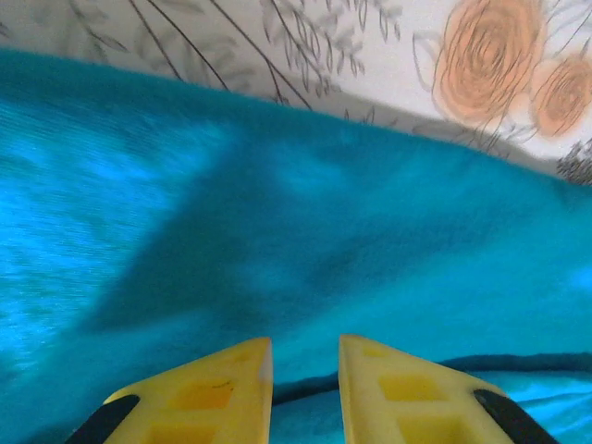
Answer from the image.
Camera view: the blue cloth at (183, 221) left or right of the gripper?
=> Left
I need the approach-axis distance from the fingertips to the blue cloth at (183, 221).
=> 0.6 centimetres
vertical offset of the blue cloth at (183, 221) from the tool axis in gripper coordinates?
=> Up 3.5 centimetres
